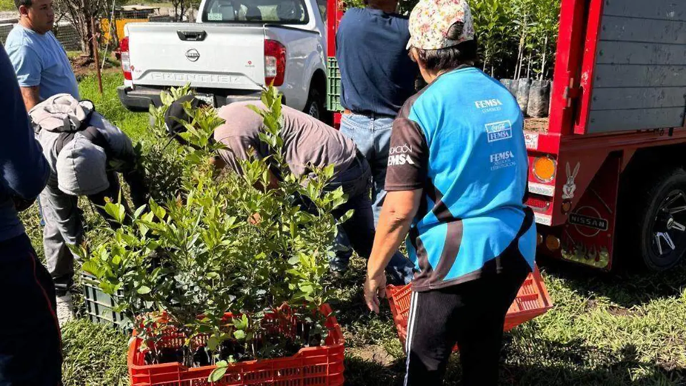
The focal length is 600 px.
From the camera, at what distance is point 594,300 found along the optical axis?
408 centimetres

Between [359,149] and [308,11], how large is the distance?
485 centimetres

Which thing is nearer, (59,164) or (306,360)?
(306,360)

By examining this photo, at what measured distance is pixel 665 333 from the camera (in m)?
3.63

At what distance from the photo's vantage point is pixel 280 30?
6980mm

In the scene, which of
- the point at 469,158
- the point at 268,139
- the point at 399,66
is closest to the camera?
the point at 469,158

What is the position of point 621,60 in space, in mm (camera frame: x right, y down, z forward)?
(1617, -771, 3480)

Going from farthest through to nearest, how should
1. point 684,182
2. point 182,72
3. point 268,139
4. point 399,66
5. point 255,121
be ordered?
point 182,72
point 684,182
point 399,66
point 255,121
point 268,139

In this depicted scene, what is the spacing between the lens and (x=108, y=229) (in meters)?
2.19

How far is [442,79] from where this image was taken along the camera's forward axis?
2002 millimetres

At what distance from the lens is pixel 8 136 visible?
1685 millimetres

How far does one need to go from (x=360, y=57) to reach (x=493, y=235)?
1986 millimetres

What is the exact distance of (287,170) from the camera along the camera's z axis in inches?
127

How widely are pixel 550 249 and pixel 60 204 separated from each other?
3.16 m

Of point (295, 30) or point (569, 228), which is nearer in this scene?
point (569, 228)

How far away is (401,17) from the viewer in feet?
12.0

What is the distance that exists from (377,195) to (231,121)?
4.50 ft

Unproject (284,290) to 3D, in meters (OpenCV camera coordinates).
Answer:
(-0.23, 0.39, 2.38)

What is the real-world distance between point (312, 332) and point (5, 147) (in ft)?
4.12

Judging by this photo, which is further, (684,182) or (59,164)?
(684,182)

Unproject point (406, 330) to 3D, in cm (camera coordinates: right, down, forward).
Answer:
(28, 61, 267)

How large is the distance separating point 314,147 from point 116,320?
162 centimetres

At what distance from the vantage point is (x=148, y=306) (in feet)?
7.08
